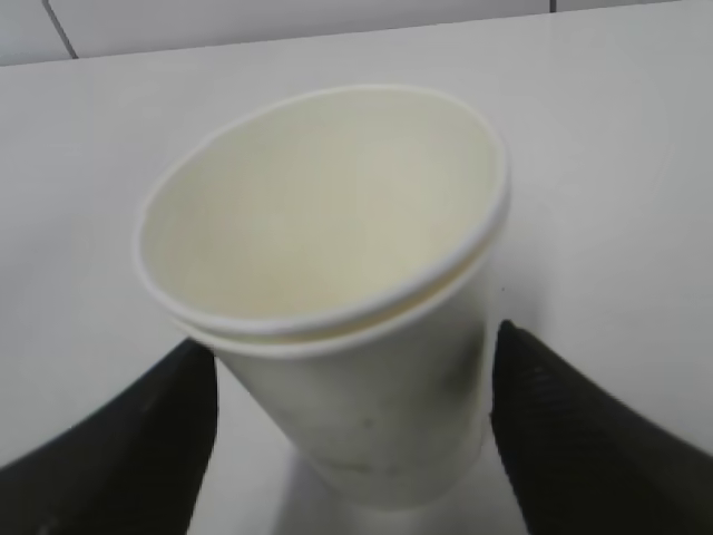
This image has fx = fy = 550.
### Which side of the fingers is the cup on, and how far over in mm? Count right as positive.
-9

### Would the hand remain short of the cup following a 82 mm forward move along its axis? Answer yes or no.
No

